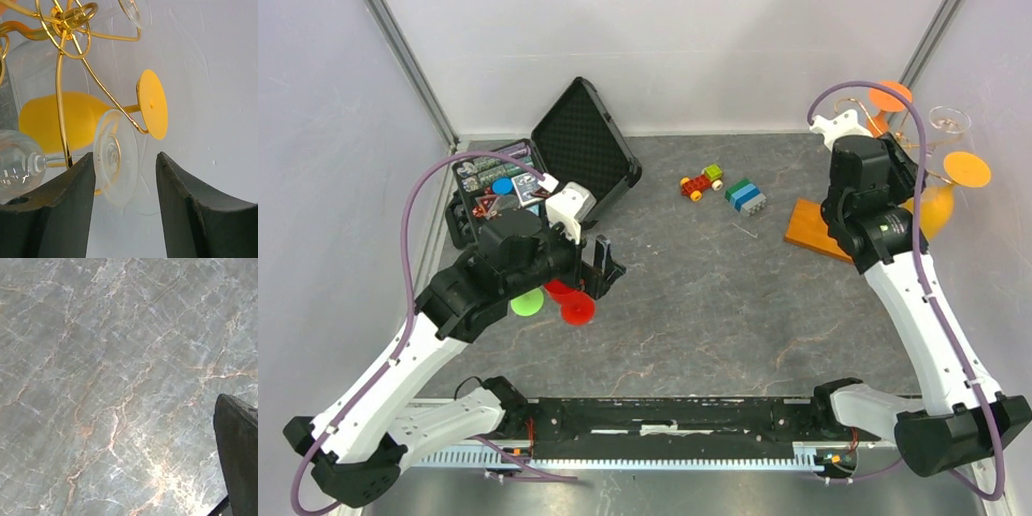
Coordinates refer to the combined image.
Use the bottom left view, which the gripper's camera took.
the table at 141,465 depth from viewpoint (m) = 0.441
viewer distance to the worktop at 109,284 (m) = 0.460
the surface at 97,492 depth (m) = 0.427
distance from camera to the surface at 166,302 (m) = 0.474
